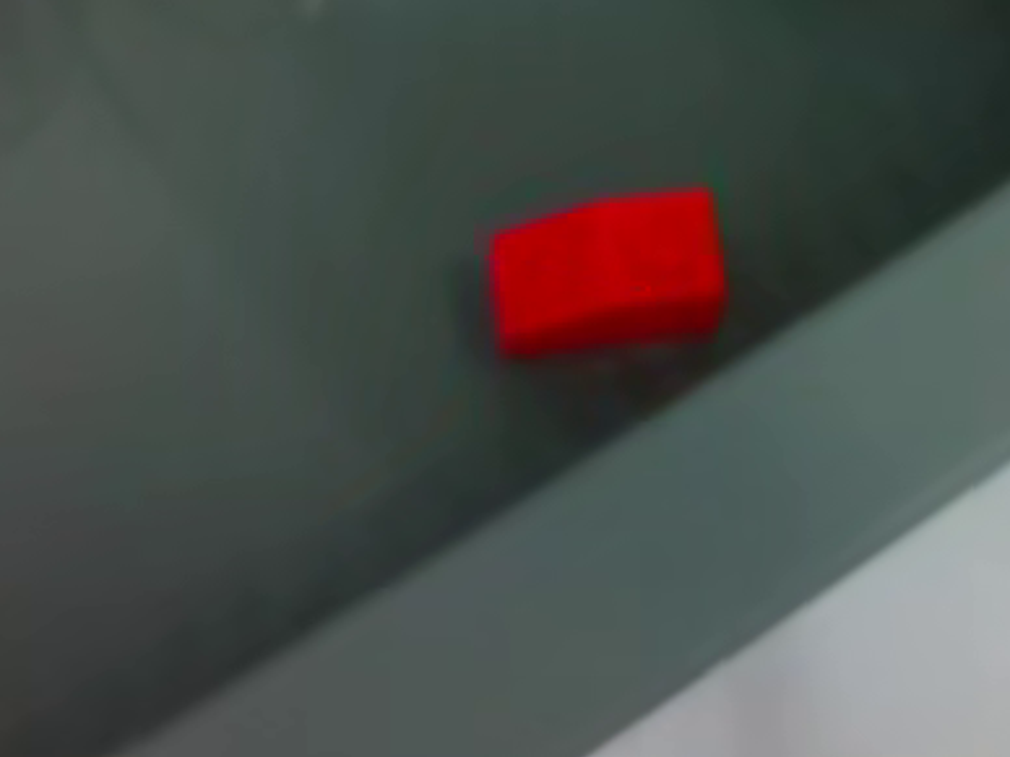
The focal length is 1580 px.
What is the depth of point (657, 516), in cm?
7.1
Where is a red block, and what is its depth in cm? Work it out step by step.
Location: (607, 271)
Edges: (494, 285), (721, 260)
Apparent size = √((721 − 494)² + (285 − 260)²) = 228 px
True size ≈ 3.3 cm
Distance from the camera = focal length × true size ÷ apparent size = 1580 × 3.3 ÷ 228 = 22.9 cm
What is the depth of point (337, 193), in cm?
23.9
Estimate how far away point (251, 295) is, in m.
0.234
